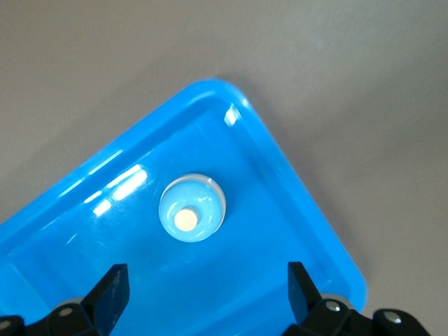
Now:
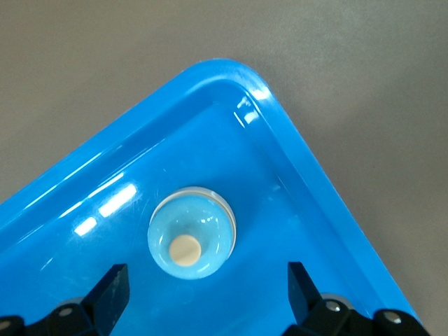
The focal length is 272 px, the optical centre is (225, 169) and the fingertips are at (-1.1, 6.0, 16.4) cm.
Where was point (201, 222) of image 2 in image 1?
[198, 200]
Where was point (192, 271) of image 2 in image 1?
[191, 235]
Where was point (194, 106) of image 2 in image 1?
[193, 113]
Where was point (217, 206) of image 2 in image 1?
[210, 189]
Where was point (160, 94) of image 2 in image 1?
[167, 106]
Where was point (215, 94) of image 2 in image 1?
[208, 105]
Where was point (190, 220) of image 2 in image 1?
[190, 198]
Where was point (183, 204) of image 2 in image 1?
[185, 187]
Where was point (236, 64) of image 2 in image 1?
[224, 83]
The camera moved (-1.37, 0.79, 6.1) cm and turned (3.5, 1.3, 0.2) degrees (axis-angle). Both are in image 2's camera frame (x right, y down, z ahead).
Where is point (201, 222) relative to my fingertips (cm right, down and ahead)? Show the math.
Same point in image 1: (198, 200)
Lens distortion: small
Without the rotation = (198, 200) rotated by (-3.5, -1.3, -0.2) degrees = (192, 217)
Parallax in x = 192 - 201 = -9 px, too small to triangulate
Depth ≈ 17.3 cm
Right of the camera = (x - centre x) · depth / focal length = (201 - 225) · 17.3 / 272 = -1.5 cm
Down from the camera = (y - centre y) · depth / focal length = (222 - 169) · 17.3 / 272 = 3.4 cm
From the fingertips = (right, down, depth) - fingertips = (-1.5, 3.4, 17.3) - (-1.1, 6.0, 16.4) = (-0.4, -2.6, 0.9) cm
Is that point where the fingertips would close? no
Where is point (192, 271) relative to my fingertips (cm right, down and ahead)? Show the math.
Same point in image 1: (191, 235)
Lens distortion: small
Without the rotation = (191, 235) rotated by (-3.5, -1.3, -0.2) degrees = (184, 253)
Parallax in y = 253 - 271 = -18 px
Pixels from centre = 253 - 169 = 84 px
Depth = (focal length · move down - pixels from centre · move ahead) / parallax = (272 · 0.79 - 84 · 6.1) / (-18) = (214.88 - 512.4) / (-18) = -297.52 / (-18) = 16.5 cm
Right of the camera = (x - centre x) · depth / focal length = (192 - 225) · 16.5 / 272 = -2.0 cm
Down from the camera = (y - centre y) · depth / focal length = (271 - 169) · 16.5 / 272 = 6.2 cm
From the fingertips = (right, down, depth) - fingertips = (-2.0, 6.2, 16.5) - (-1.1, 6.0, 16.4) = (-0.9, 0.2, 0.1) cm
Is that point where the fingertips would close? yes
